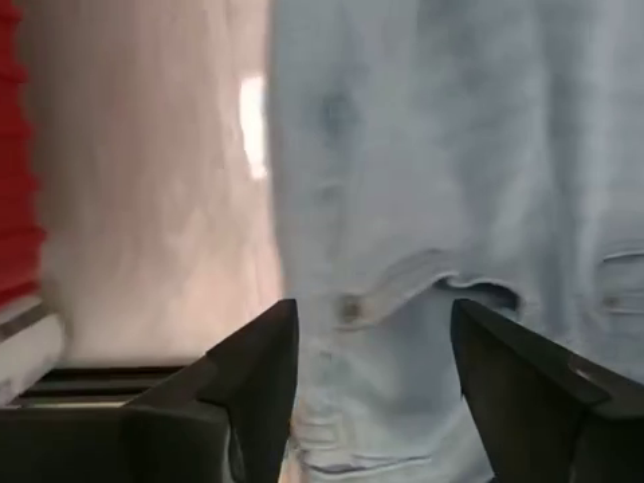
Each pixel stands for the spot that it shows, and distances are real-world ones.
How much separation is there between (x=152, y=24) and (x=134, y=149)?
0.276 feet

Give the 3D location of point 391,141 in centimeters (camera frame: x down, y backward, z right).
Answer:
(-7.0, -30.3, 4.9)

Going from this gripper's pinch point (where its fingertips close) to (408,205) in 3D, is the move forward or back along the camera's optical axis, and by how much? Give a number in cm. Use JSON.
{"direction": "forward", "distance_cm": 19.3}

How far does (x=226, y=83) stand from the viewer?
0.301 metres

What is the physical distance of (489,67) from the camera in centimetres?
28.2

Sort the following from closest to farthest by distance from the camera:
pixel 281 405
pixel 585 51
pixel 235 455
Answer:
pixel 235 455 < pixel 281 405 < pixel 585 51

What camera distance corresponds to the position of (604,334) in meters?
0.305

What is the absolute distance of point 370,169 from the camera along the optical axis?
0.308 m

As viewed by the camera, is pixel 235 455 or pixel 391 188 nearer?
pixel 235 455

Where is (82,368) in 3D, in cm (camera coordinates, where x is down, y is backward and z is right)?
(10.1, -34.9, -19.1)

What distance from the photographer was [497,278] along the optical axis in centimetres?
29.4

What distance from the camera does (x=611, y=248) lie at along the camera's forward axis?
29.6 centimetres

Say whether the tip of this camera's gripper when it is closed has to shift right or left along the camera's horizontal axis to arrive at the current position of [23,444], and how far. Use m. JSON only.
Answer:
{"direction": "left", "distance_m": 0.038}

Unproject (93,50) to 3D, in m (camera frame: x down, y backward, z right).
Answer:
(-0.130, -0.298, -0.155)

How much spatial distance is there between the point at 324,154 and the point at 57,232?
207mm

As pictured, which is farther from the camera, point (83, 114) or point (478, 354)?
point (83, 114)

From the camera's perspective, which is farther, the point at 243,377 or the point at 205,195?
the point at 205,195

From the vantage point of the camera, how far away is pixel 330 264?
12.33 inches

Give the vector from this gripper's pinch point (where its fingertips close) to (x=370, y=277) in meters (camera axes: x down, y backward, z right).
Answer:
(0.005, -0.196, 0.021)

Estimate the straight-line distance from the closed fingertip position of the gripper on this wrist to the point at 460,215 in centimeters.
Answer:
20.8

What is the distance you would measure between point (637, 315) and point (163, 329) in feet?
1.164

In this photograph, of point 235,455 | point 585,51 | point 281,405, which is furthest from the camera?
point 585,51

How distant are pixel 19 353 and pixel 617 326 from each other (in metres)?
0.413

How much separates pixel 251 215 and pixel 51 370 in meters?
0.206

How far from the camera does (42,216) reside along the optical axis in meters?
0.325

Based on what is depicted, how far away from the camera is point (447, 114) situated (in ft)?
0.957

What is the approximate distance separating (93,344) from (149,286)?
68 mm
